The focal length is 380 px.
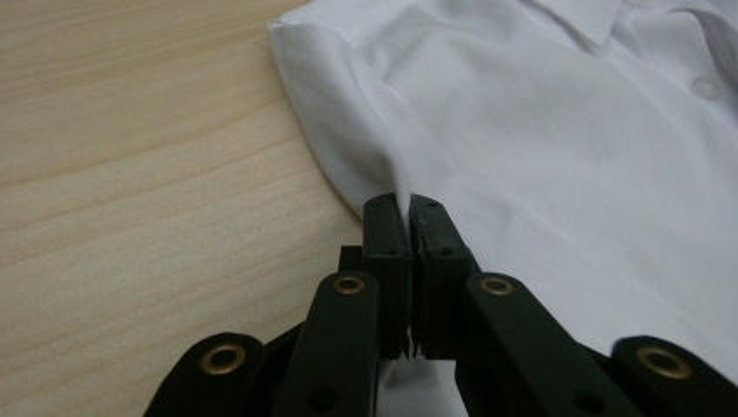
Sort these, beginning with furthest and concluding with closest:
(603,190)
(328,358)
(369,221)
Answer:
1. (603,190)
2. (369,221)
3. (328,358)

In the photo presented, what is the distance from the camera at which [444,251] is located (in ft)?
0.259

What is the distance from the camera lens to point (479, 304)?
6.6 cm

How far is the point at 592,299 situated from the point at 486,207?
36 millimetres

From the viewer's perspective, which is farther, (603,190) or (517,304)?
(603,190)

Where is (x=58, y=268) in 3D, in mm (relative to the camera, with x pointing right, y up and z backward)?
(-86, -17, -103)

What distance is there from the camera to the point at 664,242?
11.5 centimetres

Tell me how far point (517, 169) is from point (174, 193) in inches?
4.20

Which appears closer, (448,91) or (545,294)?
(545,294)

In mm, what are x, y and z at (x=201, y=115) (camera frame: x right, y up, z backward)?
(-57, 32, -128)

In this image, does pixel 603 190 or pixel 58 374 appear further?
pixel 603 190

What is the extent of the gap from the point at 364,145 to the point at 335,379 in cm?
6.4

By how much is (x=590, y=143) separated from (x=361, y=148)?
83mm

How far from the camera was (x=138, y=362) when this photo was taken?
0.096 meters

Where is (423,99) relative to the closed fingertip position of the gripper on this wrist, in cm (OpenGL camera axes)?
(0.9, 4.4, -1.3)

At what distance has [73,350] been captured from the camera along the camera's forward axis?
0.313 ft

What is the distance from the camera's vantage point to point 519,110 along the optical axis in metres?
0.131

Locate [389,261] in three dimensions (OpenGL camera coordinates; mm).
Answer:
(4, -11, -77)

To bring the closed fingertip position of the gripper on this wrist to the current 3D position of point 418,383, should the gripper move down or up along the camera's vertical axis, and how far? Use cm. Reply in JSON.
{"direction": "down", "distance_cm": 3.2}

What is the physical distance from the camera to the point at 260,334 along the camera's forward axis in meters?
0.101

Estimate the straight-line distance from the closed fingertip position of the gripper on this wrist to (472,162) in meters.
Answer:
0.032

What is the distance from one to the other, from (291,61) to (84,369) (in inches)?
3.98

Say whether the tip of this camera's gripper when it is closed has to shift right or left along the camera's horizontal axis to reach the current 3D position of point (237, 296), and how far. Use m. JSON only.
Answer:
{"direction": "left", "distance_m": 0.046}

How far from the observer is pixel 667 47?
17.0cm

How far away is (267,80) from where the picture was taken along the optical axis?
0.451 feet

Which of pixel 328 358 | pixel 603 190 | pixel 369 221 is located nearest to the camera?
pixel 328 358

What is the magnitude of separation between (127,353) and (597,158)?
0.152 m
